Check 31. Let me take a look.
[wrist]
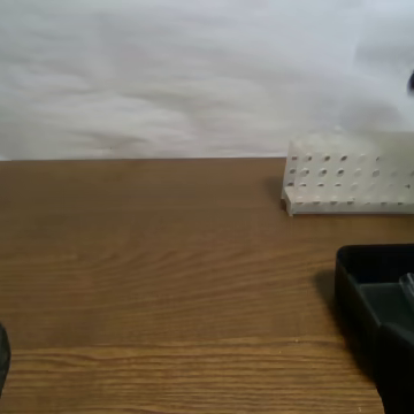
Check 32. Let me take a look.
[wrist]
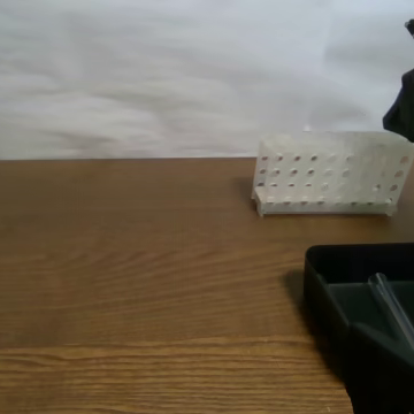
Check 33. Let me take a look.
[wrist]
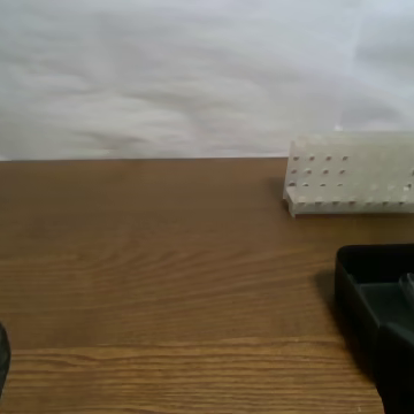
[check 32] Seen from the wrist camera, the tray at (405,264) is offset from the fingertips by twenty-three centimetres to the right.
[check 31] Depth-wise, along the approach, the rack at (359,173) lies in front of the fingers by thirty-six centimetres.
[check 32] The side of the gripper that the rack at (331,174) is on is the right.
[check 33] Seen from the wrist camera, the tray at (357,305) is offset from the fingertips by fourteen centimetres to the right.
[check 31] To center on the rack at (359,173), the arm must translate right.
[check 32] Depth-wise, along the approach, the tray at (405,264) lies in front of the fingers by twenty-three centimetres.
